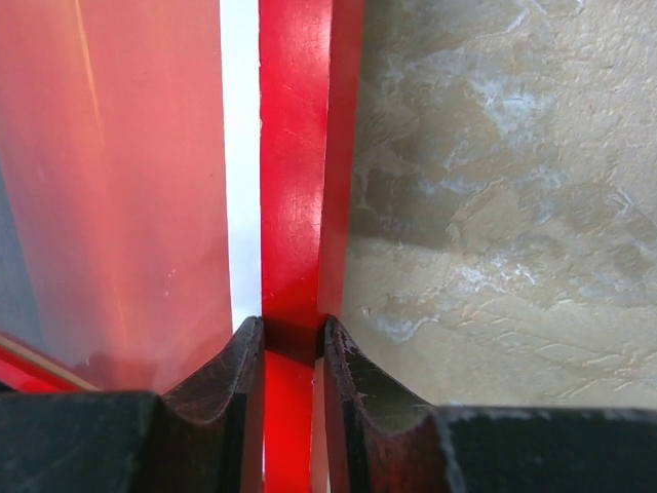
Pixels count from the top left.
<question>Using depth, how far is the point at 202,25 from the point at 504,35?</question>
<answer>Around 101mm.</answer>
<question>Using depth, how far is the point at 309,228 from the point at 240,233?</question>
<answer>Around 67mm.</answer>
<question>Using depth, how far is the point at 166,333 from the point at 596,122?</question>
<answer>Around 207mm.</answer>
